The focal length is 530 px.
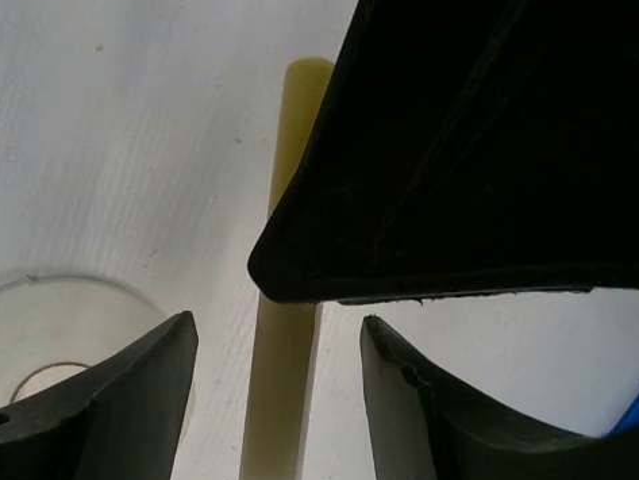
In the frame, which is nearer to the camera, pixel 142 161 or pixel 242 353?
pixel 142 161

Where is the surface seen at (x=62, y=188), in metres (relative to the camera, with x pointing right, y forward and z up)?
(-0.103, 0.209, 0.021)

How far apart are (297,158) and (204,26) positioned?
134mm

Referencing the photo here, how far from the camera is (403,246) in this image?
94mm

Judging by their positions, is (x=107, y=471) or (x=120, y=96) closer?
(x=107, y=471)

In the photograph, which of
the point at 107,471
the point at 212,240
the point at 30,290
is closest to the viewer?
the point at 107,471

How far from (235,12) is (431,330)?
190mm

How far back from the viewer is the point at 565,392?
0.35 metres

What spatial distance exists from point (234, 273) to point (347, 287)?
0.492 feet

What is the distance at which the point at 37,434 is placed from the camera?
0.209 feet

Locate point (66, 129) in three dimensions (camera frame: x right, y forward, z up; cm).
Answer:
(-10.0, 20.6, 4.4)

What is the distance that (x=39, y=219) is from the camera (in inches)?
8.16

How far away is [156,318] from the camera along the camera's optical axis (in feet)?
0.74

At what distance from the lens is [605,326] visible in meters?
0.36

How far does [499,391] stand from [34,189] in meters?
0.28

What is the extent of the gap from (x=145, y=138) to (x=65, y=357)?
0.10 m

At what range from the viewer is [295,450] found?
12.3 cm

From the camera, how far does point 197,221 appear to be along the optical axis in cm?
23.3

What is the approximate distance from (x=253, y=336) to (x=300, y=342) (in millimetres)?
138

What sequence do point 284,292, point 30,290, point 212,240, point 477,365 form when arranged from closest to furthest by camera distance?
1. point 284,292
2. point 30,290
3. point 212,240
4. point 477,365

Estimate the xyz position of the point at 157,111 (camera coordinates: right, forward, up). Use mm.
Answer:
(-67, 219, 53)

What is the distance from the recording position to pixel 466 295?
9.0 cm

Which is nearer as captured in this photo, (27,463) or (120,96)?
(27,463)
